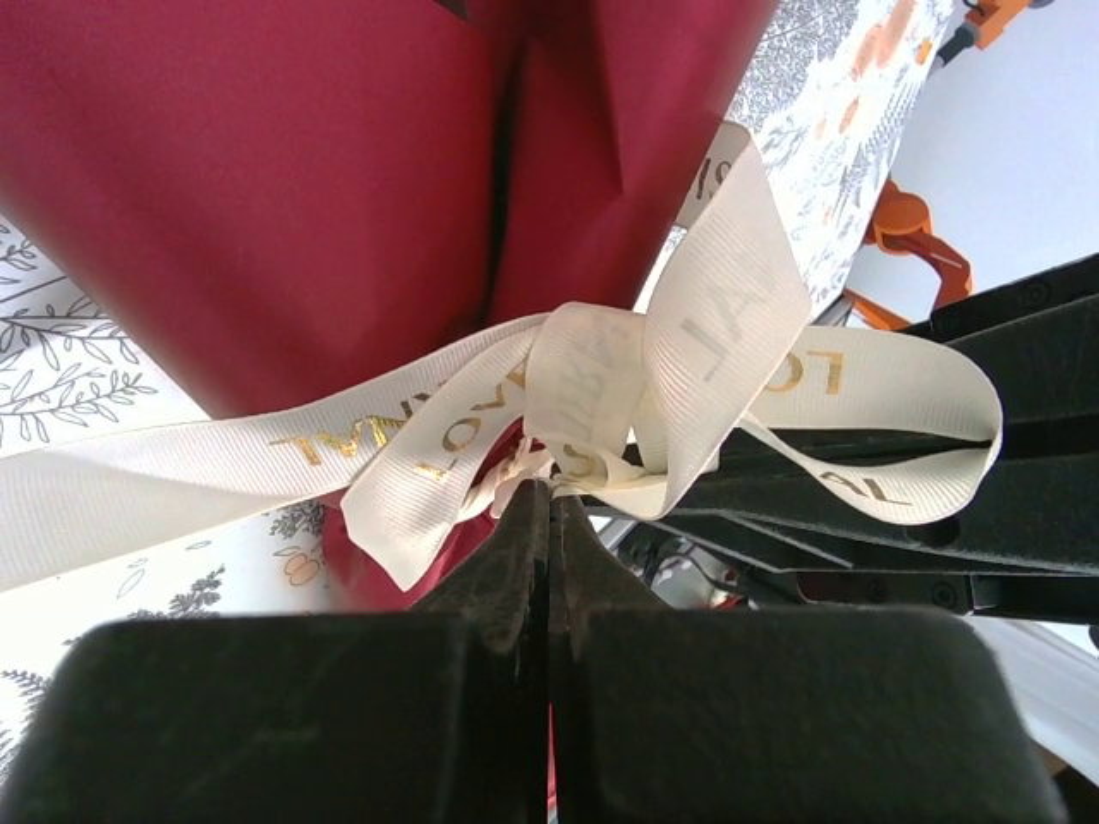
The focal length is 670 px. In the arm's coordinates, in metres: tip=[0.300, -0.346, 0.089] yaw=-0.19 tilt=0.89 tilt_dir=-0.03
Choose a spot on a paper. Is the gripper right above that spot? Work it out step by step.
Paper: pixel (327, 172)
Spot straight below the gripper: (492, 462)
Error right in the image ≈ -0.016 m
Error up in the image ≈ 0.070 m
Image right, in the arm's axes = (cos(yaw), sin(yaw)) = (cos(-0.19), sin(-0.19)) = (0.982, -0.189)
Image up, in the arm's axes = (-sin(yaw), cos(yaw)) = (0.189, 0.982)
Move = error right · image right + error up · image up = -0.016 · (0.982, -0.189) + 0.070 · (0.189, 0.982) = (-0.002, 0.072) m
Goal = tip + move = (0.300, -0.346) + (-0.002, 0.072) = (0.298, -0.274) m
Length of the move = √((-0.002)² + 0.072²) = 0.072 m
Lined up (within 0.02 m)? 0.072 ≥ 0.02, so no
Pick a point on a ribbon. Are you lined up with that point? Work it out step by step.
Ribbon: pixel (601, 387)
Spot straight below the gripper: (492, 462)
Error right in the image ≈ 0.014 m
Error up in the image ≈ 0.025 m
Image right, in the arm's axes = (cos(yaw), sin(yaw)) = (cos(-0.19), sin(-0.19)) = (0.982, -0.189)
Image up, in the arm's axes = (-sin(yaw), cos(yaw)) = (0.189, 0.982)
Move = error right · image right + error up · image up = 0.014 · (0.982, -0.189) + 0.025 · (0.189, 0.982) = (0.018, 0.022) m
Goal = tip + move = (0.300, -0.346) + (0.018, 0.022) = (0.318, -0.324) m
Length of the move = √(0.018² + 0.022²) = 0.028 m
Lined up (within 0.02 m)? 0.028 ≥ 0.02, so no
